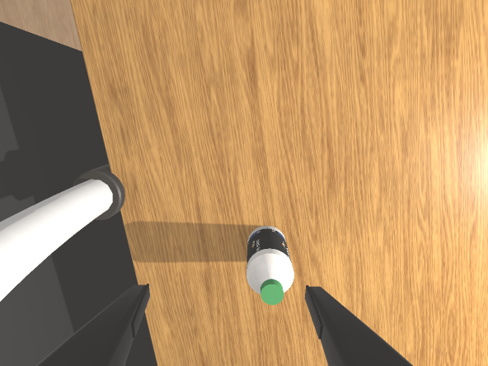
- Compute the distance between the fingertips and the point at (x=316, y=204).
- About 432 millimetres
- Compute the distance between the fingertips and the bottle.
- About 304 millimetres
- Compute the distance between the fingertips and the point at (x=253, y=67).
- About 436 millimetres
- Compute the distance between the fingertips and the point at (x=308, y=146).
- About 422 millimetres
